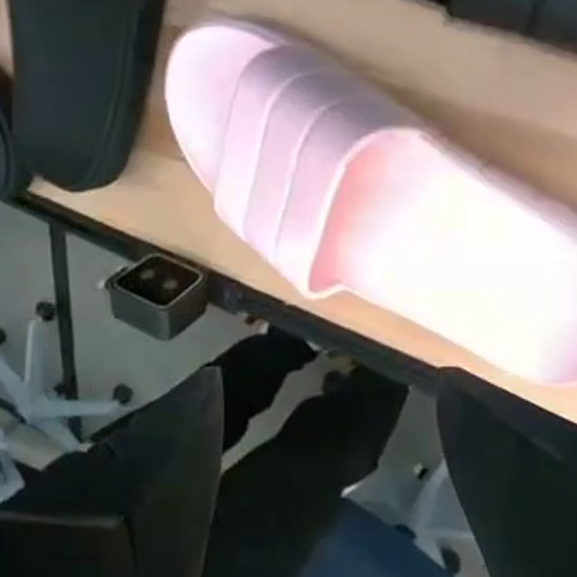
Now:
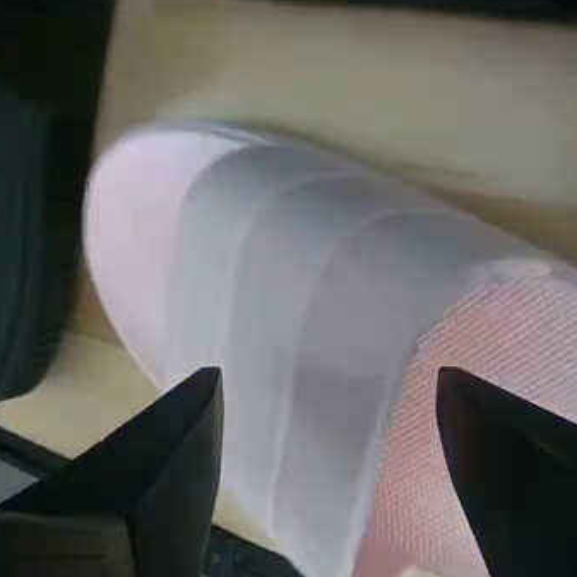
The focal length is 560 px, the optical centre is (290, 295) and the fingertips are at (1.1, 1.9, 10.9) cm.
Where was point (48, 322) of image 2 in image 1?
[127, 140]
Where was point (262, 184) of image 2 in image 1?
[286, 71]
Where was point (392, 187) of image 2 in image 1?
[354, 79]
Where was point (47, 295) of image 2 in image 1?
[128, 121]
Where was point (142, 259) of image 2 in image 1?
[204, 105]
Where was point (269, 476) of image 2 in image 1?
[273, 231]
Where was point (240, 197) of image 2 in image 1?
[273, 79]
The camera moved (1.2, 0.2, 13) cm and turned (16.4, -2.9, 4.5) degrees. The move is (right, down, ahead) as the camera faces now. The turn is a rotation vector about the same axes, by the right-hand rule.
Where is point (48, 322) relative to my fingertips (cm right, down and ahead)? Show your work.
Same point in image 1: (127, 140)
Lens distortion: small
Without the rotation = (127, 140) rotated by (-16.4, 2.9, -4.5) degrees = (157, 316)
Disparity in x = 157 − 48 = 109 px
Pixels from centre = 157 − 290 = -133 px
Depth = (focal length × move right − pixels from centre × move ahead) ÷ disparity = (560 × 1.2 − (-133) × 13) ÷ 109 = (672 − (-1729)) ÷ 109 = 2401 ÷ 109 = 22.0 cm
Right of the camera = (x − centre x) × depth ÷ focal length = (48 − 290) × 22.0 ÷ 560 = -9.5 cm
Down from the camera = (y − centre y) × depth ÷ focal length = (322 − 295) × 22.0 ÷ 560 = 1.1 cm
From the fingertips = (right, down, depth) − fingertips = (-9.5, 1.1, 22.0) − (1.1, 1.9, 10.9) = (-10.6, -0.8, 11.1) cm
Between the fingers? no
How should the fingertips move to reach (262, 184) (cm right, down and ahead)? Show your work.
Same point in image 1: (286, 71)
Lens distortion: small
Without the rotation = (286, 71) rotated by (-16.4, 2.9, -4.5) degrees = (303, 242)
Disparity in y = 242 − 184 = 58 px
Pixels from centre = 242 − 295 = -53 px
Depth = (focal length × move down − pixels from centre × move ahead) ÷ disparity = (560 × 0.2 − (-53) × 13) ÷ 58 = (112 − (-689)) ÷ 58 = 801 ÷ 58 = 13.8 cm
Right of the camera = (x − centre x) × depth ÷ focal length = (262 − 290) × 13.8 ÷ 560 = -0.7 cm
Down from the camera = (y − centre y) × depth ÷ focal length = (184 − 295) × 13.8 ÷ 560 = -2.7 cm
From the fingertips = (right, down, depth) − fingertips = (-0.7, -2.7, 13.8) − (1.1, 1.9, 10.9) = (-1.8, -4.6, 2.9) cm
Between the fingers? no
